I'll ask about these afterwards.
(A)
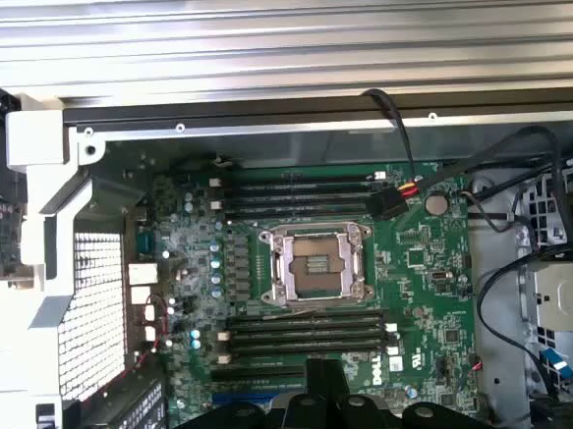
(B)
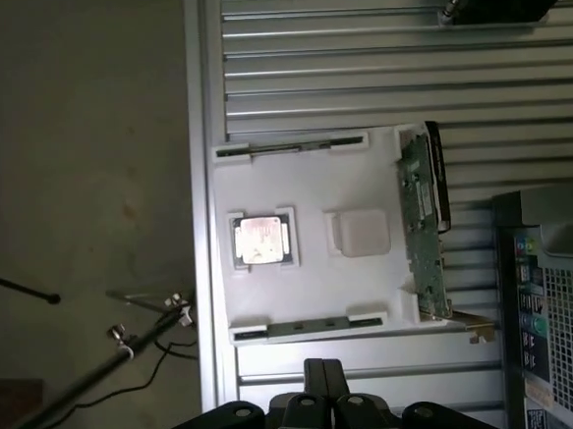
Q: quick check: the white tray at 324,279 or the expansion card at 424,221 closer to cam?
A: the expansion card
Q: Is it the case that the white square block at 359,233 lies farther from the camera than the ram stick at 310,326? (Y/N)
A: N
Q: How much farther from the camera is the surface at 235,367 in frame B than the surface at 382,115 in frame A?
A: 16.2 cm
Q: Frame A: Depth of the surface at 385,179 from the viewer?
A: 35.5 cm
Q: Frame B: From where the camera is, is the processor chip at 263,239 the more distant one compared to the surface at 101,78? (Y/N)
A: N
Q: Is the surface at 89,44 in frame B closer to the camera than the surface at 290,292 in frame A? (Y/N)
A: N
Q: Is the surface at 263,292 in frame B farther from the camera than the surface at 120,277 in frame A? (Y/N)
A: Y
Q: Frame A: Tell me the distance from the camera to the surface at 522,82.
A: 38.0 cm
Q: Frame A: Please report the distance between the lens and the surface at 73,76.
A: 39.1 cm
